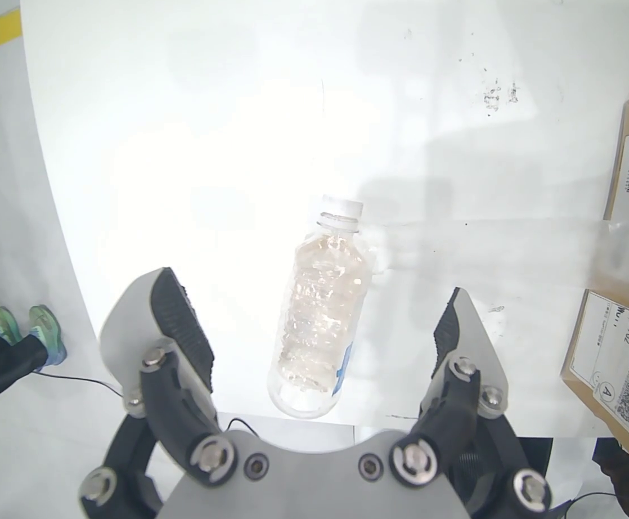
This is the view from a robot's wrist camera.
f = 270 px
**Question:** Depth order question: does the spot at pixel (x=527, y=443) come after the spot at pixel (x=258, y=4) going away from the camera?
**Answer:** Yes

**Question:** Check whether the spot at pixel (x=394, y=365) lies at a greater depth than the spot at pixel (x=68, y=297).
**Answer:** No

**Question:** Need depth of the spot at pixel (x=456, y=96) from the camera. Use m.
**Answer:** The picture puts the spot at pixel (x=456, y=96) at a depth of 0.195 metres.

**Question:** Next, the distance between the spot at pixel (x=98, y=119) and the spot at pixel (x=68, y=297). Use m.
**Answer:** The direct distance between the spot at pixel (x=98, y=119) and the spot at pixel (x=68, y=297) works out to 1.188 metres.

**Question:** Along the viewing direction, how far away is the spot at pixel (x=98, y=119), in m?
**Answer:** The spot at pixel (x=98, y=119) appears at a camera distance of 0.241 metres.

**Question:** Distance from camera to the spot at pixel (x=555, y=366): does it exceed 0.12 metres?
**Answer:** Yes

